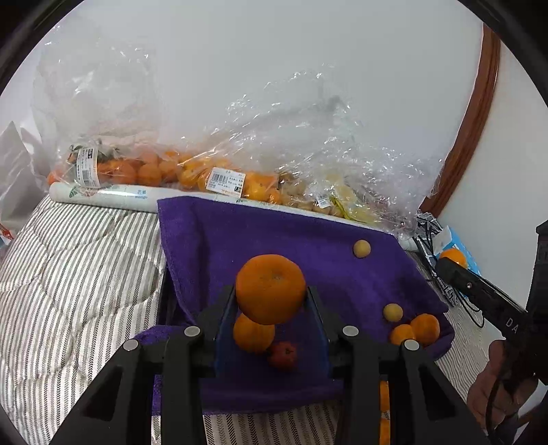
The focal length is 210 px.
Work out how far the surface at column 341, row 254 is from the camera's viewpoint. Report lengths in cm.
About 28.9 centimeters.
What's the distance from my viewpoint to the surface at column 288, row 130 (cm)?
About 31.9 centimeters.
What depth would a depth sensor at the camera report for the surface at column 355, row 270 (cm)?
About 27.1 centimeters.
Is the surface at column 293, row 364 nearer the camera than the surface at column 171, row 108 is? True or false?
True.
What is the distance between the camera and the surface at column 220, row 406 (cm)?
About 9.2 centimeters.
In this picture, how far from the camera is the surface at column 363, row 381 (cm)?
About 4.9 centimeters.
